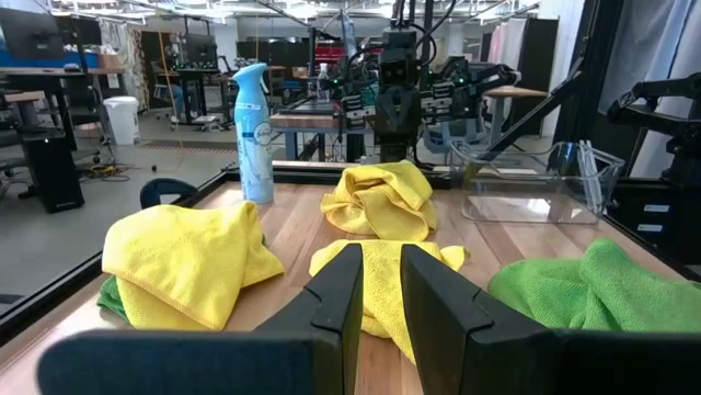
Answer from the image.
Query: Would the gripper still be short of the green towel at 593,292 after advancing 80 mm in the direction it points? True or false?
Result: true
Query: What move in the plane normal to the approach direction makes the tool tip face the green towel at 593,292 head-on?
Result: 201 mm to the right, 126 mm down
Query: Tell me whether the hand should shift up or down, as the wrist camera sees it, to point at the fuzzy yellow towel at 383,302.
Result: down
